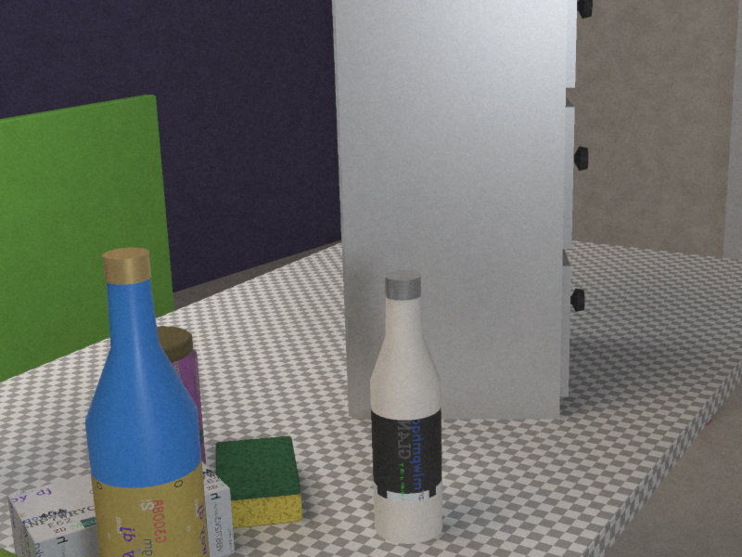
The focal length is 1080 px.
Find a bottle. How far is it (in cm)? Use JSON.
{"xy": [406, 421], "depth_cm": 89.7}
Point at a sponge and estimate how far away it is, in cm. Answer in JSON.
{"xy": [261, 480], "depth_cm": 97.8}
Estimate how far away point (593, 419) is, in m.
1.165
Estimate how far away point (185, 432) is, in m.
0.728
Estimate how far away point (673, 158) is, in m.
4.253
